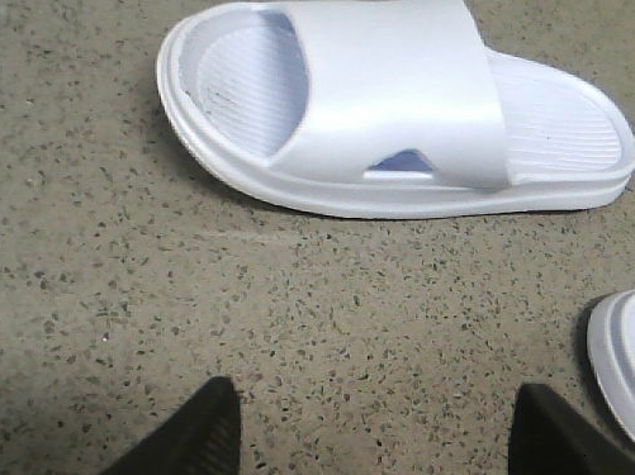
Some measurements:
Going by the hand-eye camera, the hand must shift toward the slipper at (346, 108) up.
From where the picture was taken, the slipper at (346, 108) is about 22.3 cm away.
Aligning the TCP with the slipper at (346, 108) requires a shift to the left.
